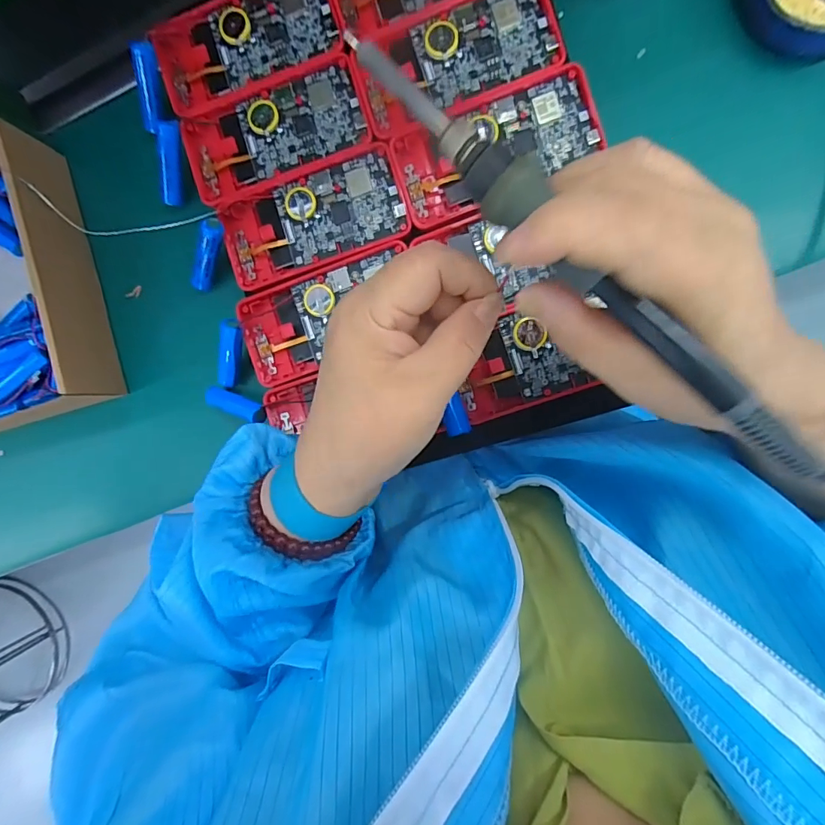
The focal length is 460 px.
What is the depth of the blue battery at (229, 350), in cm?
31.3
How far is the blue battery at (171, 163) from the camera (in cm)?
31.3
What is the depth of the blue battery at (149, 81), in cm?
30.8
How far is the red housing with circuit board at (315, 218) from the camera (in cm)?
30.3
